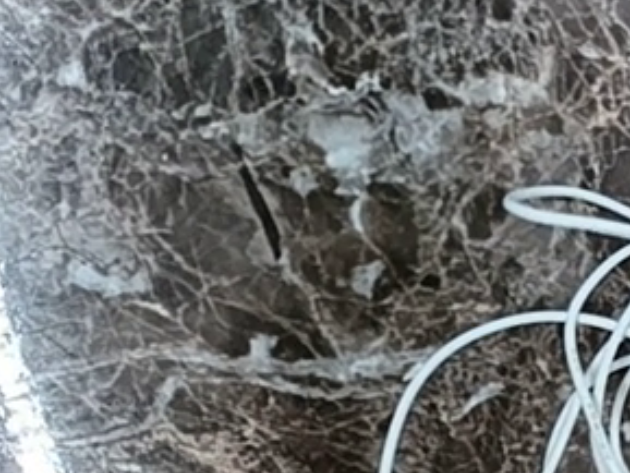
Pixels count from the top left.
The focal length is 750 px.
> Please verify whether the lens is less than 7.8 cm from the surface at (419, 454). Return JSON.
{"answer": false}
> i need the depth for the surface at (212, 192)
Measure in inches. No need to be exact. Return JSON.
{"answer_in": 5}
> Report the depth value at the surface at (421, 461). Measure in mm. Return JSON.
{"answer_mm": 134}
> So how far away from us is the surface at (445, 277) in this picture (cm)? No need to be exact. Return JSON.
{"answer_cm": 13}
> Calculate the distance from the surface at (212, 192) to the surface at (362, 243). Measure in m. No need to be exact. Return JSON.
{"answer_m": 0.03}
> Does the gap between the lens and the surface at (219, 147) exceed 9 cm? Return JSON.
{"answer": true}
